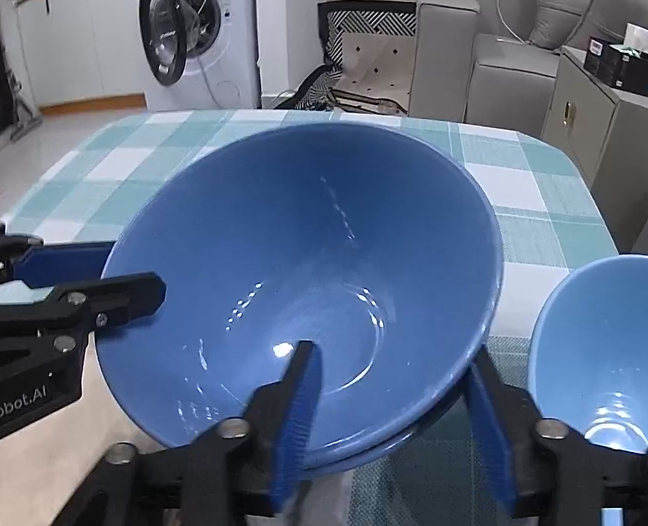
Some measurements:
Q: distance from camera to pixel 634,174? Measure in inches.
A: 21.2 inches.
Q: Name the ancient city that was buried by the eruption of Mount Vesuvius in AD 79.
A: Pompeii
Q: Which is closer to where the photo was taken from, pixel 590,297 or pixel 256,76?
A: Pixel 590,297.
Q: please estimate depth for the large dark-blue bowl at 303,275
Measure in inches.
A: 8.6 inches.
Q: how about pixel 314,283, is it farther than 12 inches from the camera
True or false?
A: False.
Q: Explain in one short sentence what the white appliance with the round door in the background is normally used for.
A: It is normally used for washing clothes.
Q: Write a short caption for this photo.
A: Robot grippers handling bowls on a table
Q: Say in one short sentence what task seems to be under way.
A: A robot seems to be picking up or stacking bowls.
